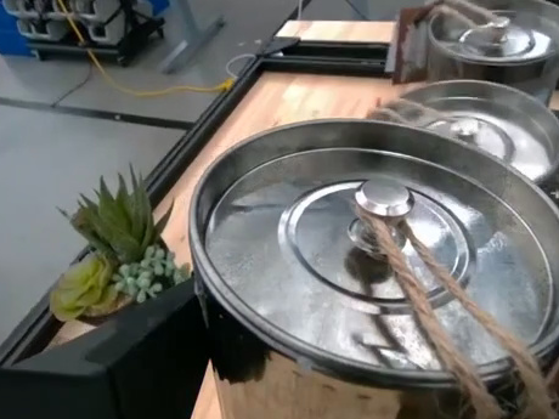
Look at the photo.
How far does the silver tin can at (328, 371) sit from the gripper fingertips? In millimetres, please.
46 mm
